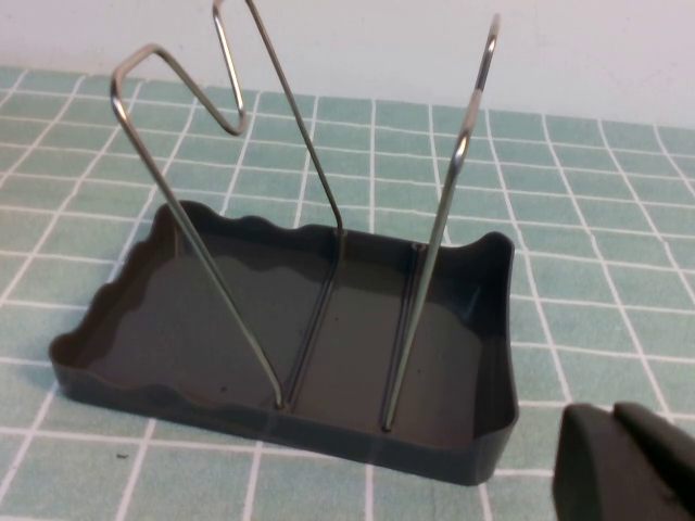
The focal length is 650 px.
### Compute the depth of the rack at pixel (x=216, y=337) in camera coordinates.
35.1 cm.

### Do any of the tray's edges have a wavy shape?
Yes, some of the tray's edges are wavy.

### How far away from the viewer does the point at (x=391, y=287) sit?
Its depth is about 39.3 cm.

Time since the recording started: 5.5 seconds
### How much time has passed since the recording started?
5.5 seconds

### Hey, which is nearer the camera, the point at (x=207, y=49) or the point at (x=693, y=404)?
The point at (x=693, y=404).

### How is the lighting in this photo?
Fairly bright and even

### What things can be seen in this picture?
A dark tray with bent metal wires stands on a green tiled surface in front of a pale wall, with part of a dark gripper at the lower right.

